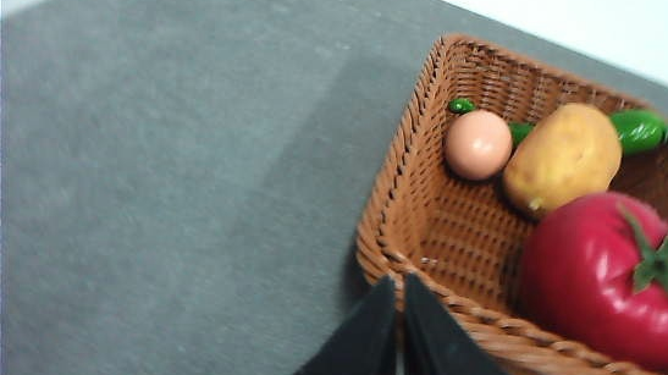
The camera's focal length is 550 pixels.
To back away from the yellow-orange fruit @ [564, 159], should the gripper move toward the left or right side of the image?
left
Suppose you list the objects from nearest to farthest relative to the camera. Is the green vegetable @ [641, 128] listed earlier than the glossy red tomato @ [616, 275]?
no
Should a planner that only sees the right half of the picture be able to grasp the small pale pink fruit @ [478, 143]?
yes
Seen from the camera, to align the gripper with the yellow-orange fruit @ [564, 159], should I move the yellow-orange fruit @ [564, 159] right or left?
left
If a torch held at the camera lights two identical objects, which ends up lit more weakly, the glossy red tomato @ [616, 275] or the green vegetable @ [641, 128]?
the green vegetable
